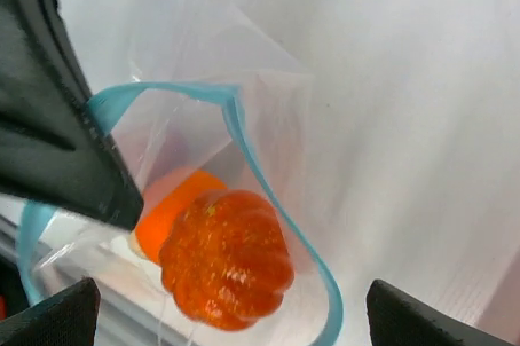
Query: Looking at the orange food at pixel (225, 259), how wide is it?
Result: Approximately 7.9 centimetres.
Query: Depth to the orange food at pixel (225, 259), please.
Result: Approximately 24.7 centimetres.
